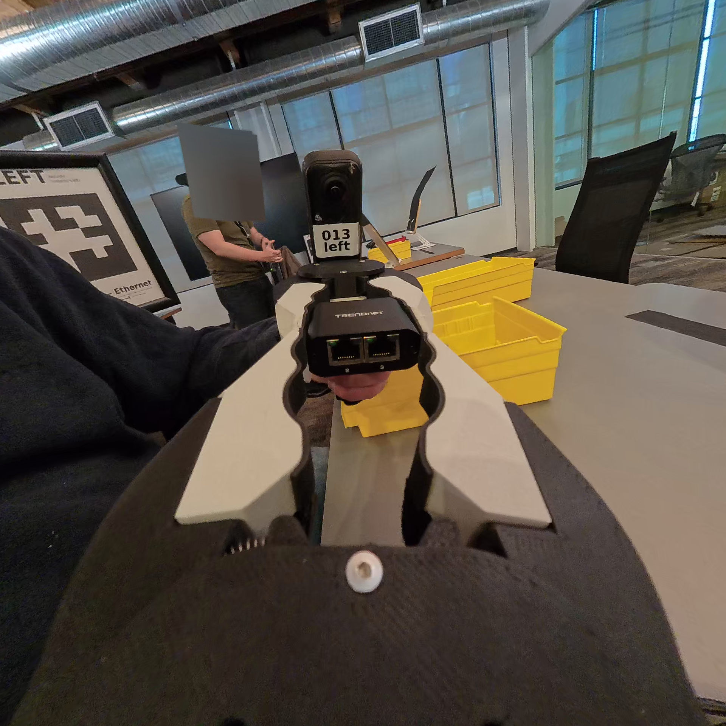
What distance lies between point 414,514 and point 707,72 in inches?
290.80

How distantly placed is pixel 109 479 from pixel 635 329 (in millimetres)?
751

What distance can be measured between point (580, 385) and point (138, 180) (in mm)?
5884

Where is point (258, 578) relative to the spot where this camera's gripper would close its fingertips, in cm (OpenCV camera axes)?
(-1.7, 4.9, -10.4)

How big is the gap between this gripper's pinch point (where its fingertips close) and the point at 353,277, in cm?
10.1

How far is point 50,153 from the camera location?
1.788 feet

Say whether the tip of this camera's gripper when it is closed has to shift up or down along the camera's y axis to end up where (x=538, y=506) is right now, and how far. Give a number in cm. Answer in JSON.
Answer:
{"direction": "down", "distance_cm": 4.5}

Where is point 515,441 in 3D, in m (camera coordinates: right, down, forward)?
(0.039, 0.020, 0.079)

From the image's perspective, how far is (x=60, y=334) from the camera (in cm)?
29.0

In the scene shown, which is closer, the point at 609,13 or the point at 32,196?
the point at 32,196

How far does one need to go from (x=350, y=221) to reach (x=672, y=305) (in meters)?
0.68

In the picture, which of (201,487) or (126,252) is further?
(126,252)

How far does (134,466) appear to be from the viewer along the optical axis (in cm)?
27.8

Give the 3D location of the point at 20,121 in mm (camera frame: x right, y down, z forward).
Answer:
(-4021, -2836, 3573)

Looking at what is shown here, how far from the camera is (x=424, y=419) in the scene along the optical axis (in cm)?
42.3

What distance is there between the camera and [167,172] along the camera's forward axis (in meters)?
4.38

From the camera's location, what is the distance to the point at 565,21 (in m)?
3.29

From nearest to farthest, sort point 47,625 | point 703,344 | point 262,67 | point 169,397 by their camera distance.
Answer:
point 47,625 → point 169,397 → point 703,344 → point 262,67

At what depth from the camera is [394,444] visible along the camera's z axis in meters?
0.41

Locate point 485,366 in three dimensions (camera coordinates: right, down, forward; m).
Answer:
(0.154, 0.004, 0.382)

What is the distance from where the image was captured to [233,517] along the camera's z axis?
0.201 ft

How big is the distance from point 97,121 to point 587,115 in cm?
640.5

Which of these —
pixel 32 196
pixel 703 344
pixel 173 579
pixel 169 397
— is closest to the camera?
pixel 173 579

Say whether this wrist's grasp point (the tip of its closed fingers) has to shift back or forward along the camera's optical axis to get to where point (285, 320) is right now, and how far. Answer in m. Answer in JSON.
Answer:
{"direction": "forward", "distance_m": 0.019}

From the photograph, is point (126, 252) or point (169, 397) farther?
point (126, 252)

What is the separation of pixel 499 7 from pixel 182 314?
5448mm

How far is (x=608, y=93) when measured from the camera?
169.37 inches
